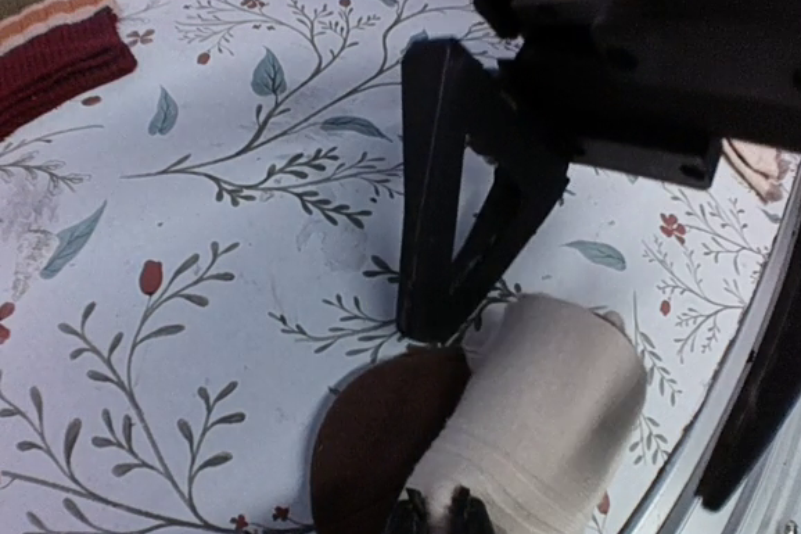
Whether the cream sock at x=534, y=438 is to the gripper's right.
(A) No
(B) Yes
B

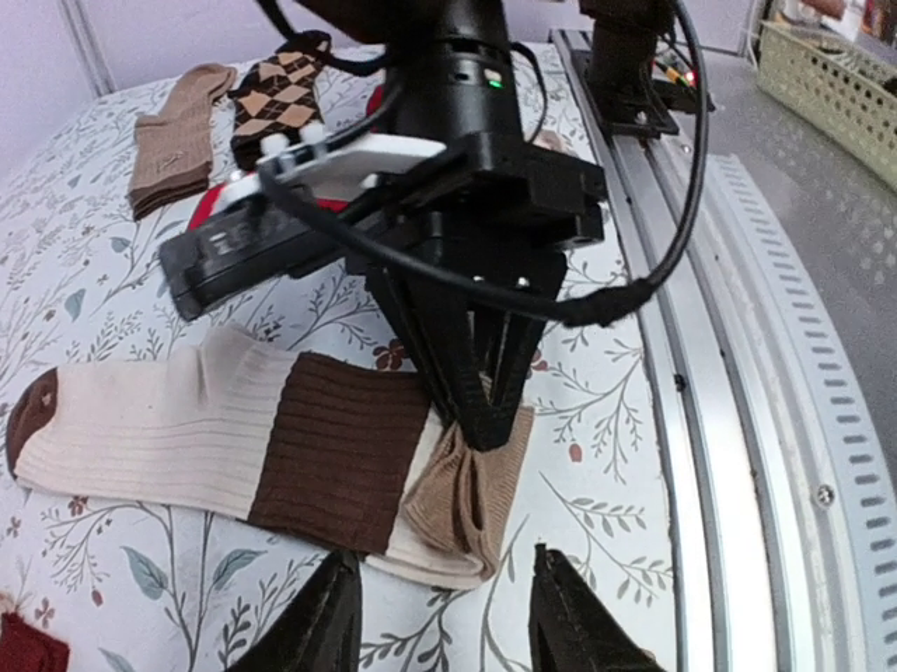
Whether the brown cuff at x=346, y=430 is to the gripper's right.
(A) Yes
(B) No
B

